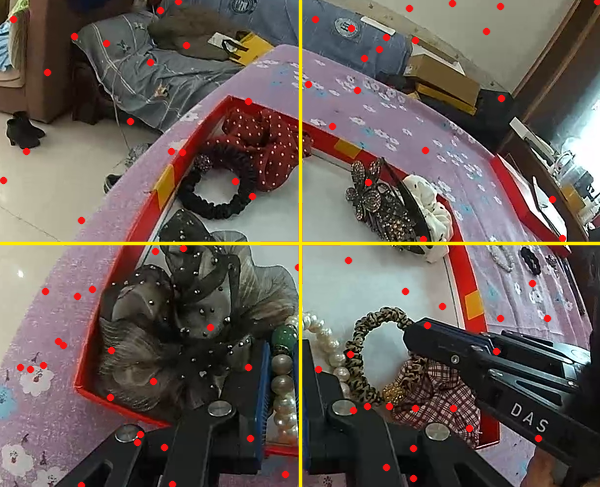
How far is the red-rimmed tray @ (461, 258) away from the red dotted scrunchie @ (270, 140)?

211 mm

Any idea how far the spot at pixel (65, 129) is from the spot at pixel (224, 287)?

1757 mm

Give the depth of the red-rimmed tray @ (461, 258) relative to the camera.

271 mm

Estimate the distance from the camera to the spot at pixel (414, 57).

1195 mm

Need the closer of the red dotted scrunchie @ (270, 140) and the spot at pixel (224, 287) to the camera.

the spot at pixel (224, 287)

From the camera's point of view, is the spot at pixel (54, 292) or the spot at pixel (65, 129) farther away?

the spot at pixel (65, 129)

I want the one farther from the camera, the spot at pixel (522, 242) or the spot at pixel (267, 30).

the spot at pixel (267, 30)

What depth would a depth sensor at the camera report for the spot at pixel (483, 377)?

107 mm

